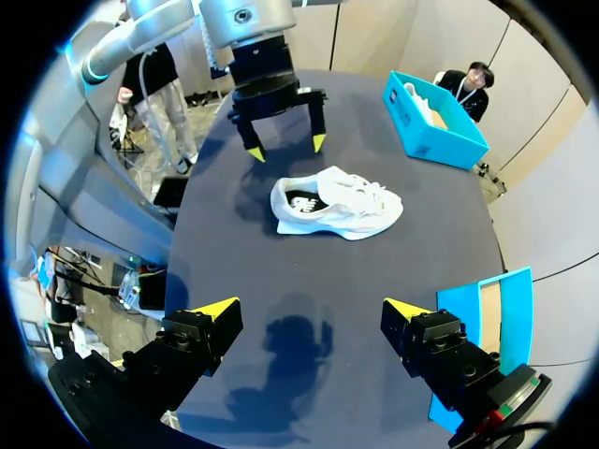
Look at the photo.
Which is nearest the camera out of pixel [332, 94] and pixel [417, 381]? -> Pixel [417, 381]
Please verify whether the lens is less than 8 in from pixel [396, 233]. -> No
What depth does the camera see pixel [397, 335] at? -> 3.6 in
Checking: how far is pixel [378, 307] from my camera right now? -> 14.9 in
